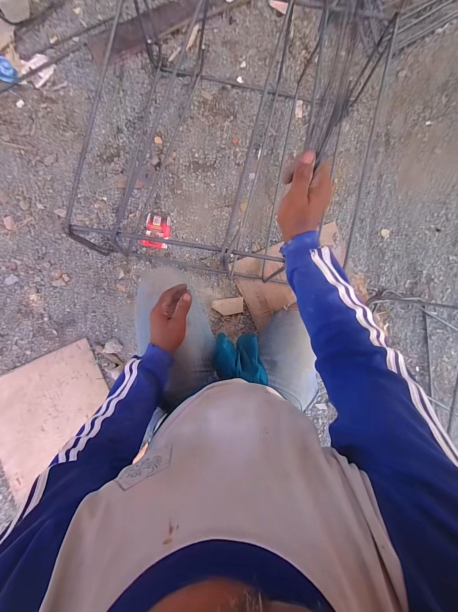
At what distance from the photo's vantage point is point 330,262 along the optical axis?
1.200ft

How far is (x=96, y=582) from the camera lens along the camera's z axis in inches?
6.54

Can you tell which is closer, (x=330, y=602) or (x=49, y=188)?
(x=330, y=602)

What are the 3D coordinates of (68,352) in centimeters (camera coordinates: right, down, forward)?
(-52.4, 15.1, 83.4)

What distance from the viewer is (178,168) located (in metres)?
0.880

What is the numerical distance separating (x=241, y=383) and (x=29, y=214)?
3.001ft

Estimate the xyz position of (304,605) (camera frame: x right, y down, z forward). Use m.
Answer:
(0.043, 0.171, 0.146)

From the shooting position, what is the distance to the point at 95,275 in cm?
86.3

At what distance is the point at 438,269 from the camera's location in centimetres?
90.3

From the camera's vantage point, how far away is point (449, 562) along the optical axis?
0.155m

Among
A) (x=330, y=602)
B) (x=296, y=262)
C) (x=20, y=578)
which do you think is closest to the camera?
(x=330, y=602)

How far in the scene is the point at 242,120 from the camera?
34.99 inches

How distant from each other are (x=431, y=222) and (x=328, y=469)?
3.354ft

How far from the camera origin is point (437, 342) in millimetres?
899

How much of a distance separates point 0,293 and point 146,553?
100.0cm

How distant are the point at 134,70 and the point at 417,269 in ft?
3.933

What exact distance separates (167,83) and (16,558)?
3.847ft

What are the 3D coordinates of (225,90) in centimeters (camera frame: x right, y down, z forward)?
(-1.1, -75.3, 89.3)

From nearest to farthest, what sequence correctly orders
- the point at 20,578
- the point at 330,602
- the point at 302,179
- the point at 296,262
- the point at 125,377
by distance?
the point at 330,602 → the point at 20,578 → the point at 302,179 → the point at 296,262 → the point at 125,377

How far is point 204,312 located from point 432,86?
112.7cm

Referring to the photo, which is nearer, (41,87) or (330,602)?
(330,602)

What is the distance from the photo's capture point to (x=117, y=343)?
0.843m
